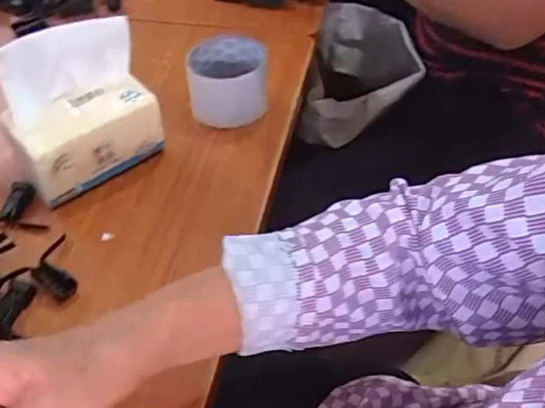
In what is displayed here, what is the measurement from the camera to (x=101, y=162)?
516 millimetres

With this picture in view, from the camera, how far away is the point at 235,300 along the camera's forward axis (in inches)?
13.08

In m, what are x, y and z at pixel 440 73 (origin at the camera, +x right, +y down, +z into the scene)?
(0.219, -0.171, 0.785)

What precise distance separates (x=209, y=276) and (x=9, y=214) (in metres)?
0.254

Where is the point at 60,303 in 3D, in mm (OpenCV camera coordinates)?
(-177, 83, 439)

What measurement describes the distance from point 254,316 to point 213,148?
28.3 centimetres

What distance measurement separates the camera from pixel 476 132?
2.443ft

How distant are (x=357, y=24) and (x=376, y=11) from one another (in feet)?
0.121

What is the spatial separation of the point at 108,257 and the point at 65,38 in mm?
198

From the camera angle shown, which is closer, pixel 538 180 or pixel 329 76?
pixel 538 180

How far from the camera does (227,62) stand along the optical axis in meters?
0.624

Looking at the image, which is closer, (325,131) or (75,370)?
(75,370)

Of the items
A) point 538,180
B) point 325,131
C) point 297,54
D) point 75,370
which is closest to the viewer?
point 75,370

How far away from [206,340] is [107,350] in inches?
2.65

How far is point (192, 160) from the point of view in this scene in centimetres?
56.7

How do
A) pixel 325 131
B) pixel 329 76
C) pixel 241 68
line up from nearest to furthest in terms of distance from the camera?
pixel 241 68 → pixel 325 131 → pixel 329 76

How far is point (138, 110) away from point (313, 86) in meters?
0.342

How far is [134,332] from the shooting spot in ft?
0.972

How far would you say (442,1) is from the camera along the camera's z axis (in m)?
0.743

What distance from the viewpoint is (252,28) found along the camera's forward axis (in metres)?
0.730

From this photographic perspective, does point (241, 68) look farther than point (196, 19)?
No

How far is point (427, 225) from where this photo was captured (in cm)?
36.5

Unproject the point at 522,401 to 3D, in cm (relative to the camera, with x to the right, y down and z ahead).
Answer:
(12.7, 10.2, 29.8)
